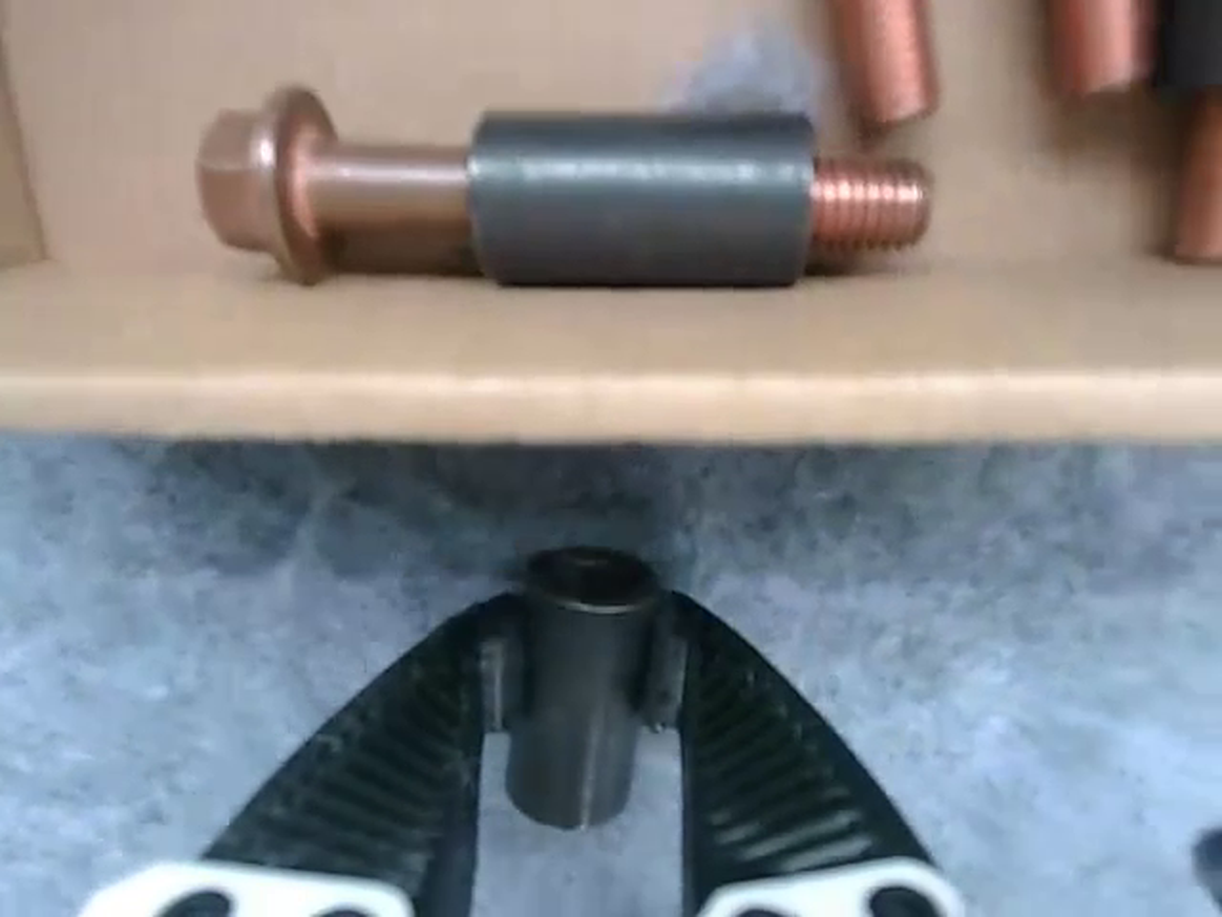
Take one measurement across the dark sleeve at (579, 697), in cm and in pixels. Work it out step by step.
True size ≈ 3.7 cm
Edge pixels: (566, 828), (594, 549)
Size in the image = √((594 − 566)² + (828 − 549)²) = 280 px
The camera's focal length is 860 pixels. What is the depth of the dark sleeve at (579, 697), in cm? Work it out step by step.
Depth = focal length × true size ÷ size in the image = 860 × 3.7 ÷ 280 = 11.4 cm
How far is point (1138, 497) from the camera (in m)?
0.110
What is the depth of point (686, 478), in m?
0.113
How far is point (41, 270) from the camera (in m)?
0.101
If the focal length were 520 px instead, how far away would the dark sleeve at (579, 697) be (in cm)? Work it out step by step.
Depth = focal length × true size ÷ size in the image = 520 × 3.7 ÷ 280 = 6.9 cm
